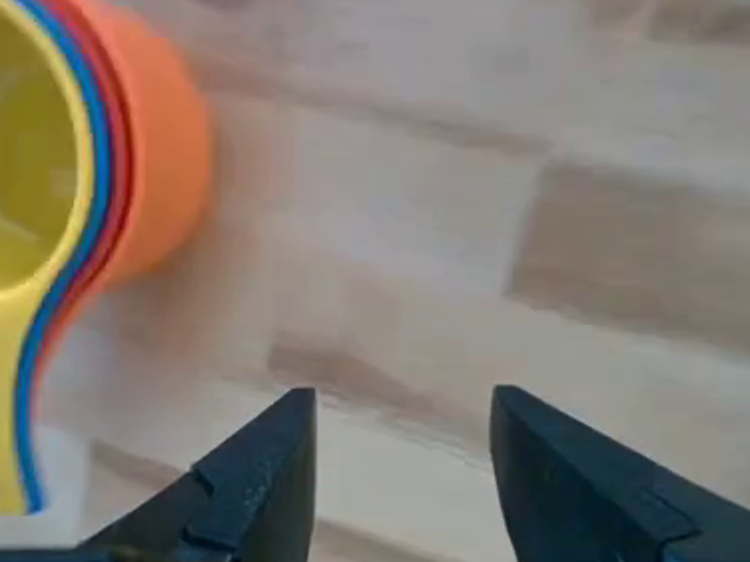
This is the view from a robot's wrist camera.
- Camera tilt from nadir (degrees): 15
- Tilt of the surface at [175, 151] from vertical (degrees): 7
